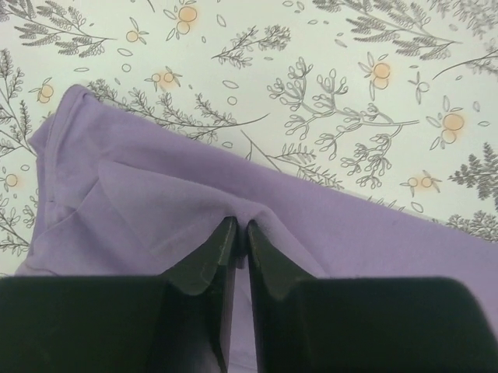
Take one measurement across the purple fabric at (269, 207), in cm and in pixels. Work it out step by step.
Real span ≈ 28.6 cm
Edge pixels: (39, 179), (458, 231)
Span in pixels = √((458 − 39)² + (231 − 179)²) = 422 px
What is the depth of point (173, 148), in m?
0.201
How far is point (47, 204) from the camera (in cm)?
20.4
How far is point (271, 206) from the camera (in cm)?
20.0
